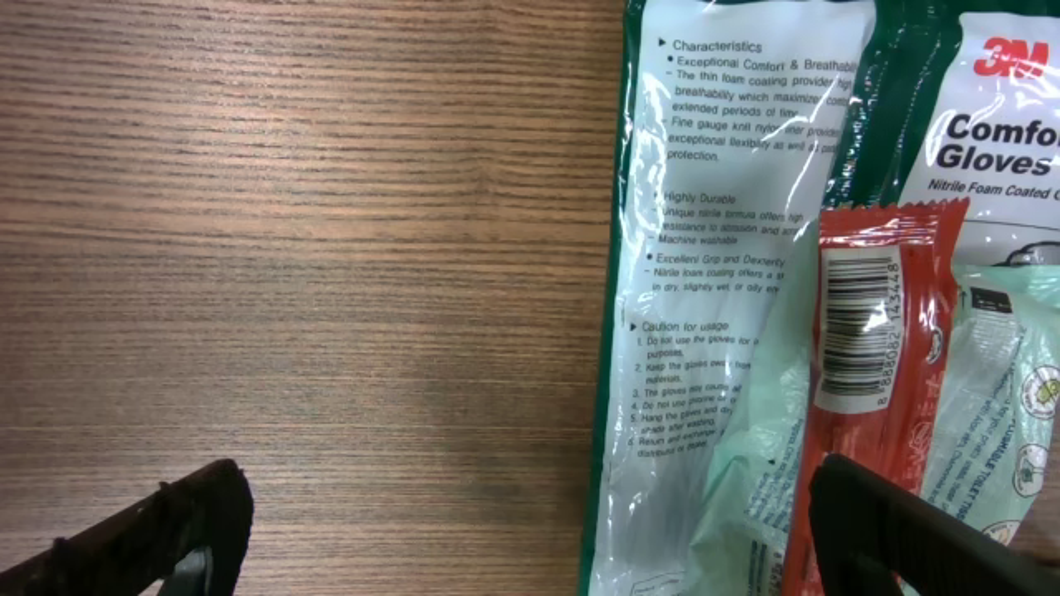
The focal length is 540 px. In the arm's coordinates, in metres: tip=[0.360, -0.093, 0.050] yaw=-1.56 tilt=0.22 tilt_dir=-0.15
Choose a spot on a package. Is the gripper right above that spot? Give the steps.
Package: at (737, 81)
Spot straight below the gripper: (522, 367)
Gap right in the picture: about 0.049 m
Gap up in the picture: about 0.075 m
Picture right, in the arm's axes = (cos(yaw), sin(yaw)) = (cos(-1.56), sin(-1.56)) = (0.011, -1.000)
Picture up, in the arm's axes = (-sin(yaw), cos(yaw)) = (1.000, 0.011)
Move = gap right * picture right + gap up * picture up = 0.049 * (0.011, -1.000) + 0.075 * (1.000, 0.011) = (0.076, -0.048) m
Goal = tip + move = (0.360, -0.093) + (0.076, -0.048) = (0.436, -0.141) m
Distance to move = sqrt(0.076^2 + (-0.048)^2) = 0.090 m
Lined up (within 0.02 m)? 0.090 >= 0.02, so no
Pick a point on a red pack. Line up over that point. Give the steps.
Red pack: at (888, 287)
Spot straight below the gripper: (522, 367)
Gap right in the picture: about 0.066 m
Gap up in the picture: about 0.034 m
Picture right, in the arm's axes = (cos(yaw), sin(yaw)) = (cos(-1.56), sin(-1.56)) = (0.011, -1.000)
Picture up, in the arm's axes = (-sin(yaw), cos(yaw)) = (1.000, 0.011)
Move = gap right * picture right + gap up * picture up = 0.066 * (0.011, -1.000) + 0.034 * (1.000, 0.011) = (0.035, -0.066) m
Goal = tip + move = (0.360, -0.093) + (0.035, -0.066) = (0.395, -0.159) m
Distance to move = sqrt(0.035^2 + (-0.066)^2) = 0.075 m
Lined up already (within 0.02 m)? 0.075 >= 0.02, so no
